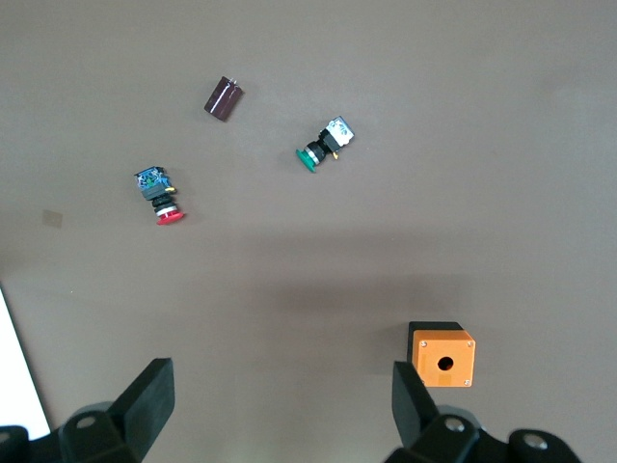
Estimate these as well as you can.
**Straight-line distance, the surface at (333, 221) to the surface at (111, 230) (centimetres)? Just the number.**
33.2

**How far away from the viewer does the surface at (103, 44) sit (centimetres)? Just the number.**
50.9

**At which pixel can you see the orange box, and how far away, in centimetres? Answer none if you can't see it.**
(442, 354), 51.4cm

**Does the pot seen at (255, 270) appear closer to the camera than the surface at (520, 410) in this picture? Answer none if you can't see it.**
none

